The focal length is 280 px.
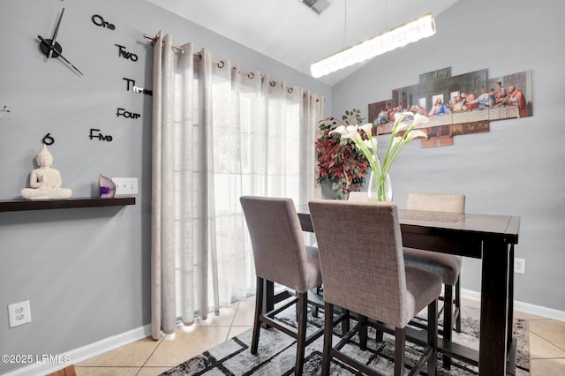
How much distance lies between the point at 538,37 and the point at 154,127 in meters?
3.14

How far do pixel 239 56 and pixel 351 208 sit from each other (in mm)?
2039

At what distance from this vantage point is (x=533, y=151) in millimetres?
2326

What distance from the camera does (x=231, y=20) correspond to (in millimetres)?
2303

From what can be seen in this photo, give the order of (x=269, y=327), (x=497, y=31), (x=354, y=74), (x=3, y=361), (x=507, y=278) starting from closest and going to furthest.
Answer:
(x=507, y=278)
(x=3, y=361)
(x=269, y=327)
(x=497, y=31)
(x=354, y=74)

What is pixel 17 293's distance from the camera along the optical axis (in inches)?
58.9

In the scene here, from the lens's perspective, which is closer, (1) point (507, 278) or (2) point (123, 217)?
(1) point (507, 278)

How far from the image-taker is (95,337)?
176 centimetres

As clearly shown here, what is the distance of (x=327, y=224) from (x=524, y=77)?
2.42 metres

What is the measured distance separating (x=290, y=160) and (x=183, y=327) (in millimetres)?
1865

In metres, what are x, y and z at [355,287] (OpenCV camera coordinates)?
(0.34, 0.46, 1.28)

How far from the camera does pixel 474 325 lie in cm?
214

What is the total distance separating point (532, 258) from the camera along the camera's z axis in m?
2.36

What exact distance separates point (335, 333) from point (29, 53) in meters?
2.58

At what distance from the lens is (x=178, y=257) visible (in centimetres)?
209

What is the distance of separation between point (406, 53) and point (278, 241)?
8.78 ft

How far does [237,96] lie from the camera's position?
2443mm

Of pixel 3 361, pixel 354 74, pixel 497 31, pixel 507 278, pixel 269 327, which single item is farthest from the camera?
pixel 354 74

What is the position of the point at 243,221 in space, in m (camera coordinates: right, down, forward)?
(-0.36, 0.30, 2.52)

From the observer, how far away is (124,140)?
6.11ft

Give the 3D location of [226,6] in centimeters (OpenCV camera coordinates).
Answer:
(-44, -143, 217)

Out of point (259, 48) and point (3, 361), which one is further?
point (259, 48)
